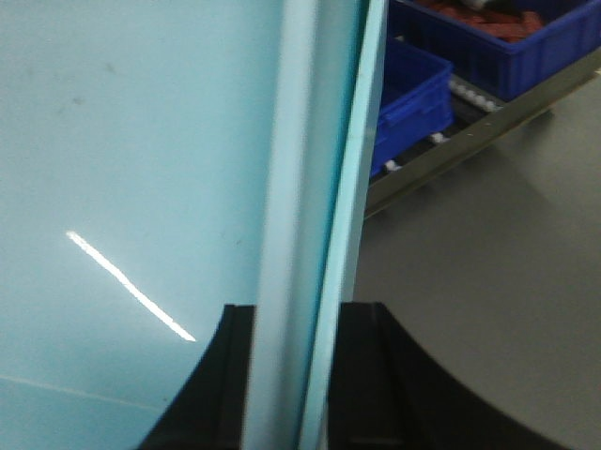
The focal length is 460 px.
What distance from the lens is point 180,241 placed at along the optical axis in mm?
203

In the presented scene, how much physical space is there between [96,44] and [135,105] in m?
0.03

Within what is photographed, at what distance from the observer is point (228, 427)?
0.239ft

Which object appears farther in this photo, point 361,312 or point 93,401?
point 93,401

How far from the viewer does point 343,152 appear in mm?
111

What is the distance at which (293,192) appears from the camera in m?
0.09

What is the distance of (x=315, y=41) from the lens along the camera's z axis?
91mm

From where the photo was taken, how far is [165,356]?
20.2cm

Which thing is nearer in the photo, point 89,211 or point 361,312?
point 361,312

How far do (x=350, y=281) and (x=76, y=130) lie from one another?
0.15 meters

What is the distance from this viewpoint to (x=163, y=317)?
0.20 meters

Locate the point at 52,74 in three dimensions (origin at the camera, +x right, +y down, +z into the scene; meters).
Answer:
(-0.105, -0.058, 0.199)

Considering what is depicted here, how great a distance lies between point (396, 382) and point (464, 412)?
0.043 ft

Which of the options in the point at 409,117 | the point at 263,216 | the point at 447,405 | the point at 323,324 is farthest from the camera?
the point at 409,117

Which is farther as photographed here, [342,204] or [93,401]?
[93,401]

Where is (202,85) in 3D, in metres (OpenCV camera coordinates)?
(-0.041, -0.053, 0.197)

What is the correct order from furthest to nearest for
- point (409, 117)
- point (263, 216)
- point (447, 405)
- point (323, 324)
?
point (409, 117), point (263, 216), point (323, 324), point (447, 405)

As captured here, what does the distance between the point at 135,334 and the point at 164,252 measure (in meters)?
0.04

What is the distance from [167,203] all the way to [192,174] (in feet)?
0.06

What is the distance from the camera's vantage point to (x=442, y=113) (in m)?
1.12

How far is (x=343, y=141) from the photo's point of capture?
111mm

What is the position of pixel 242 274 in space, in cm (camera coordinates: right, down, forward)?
(-2.4, 2.8, 19.8)
